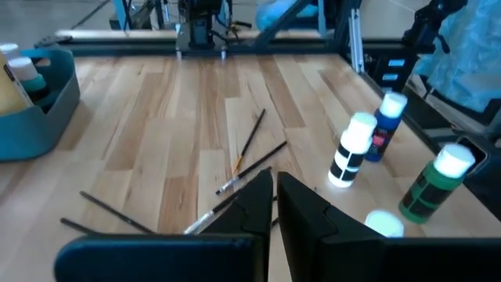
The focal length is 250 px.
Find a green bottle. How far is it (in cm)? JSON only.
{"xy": [441, 177], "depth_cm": 25.1}
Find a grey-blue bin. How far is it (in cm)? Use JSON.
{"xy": [32, 128], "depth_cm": 31.7}
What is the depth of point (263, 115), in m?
0.448
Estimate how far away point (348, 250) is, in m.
0.045
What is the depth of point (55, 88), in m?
0.448
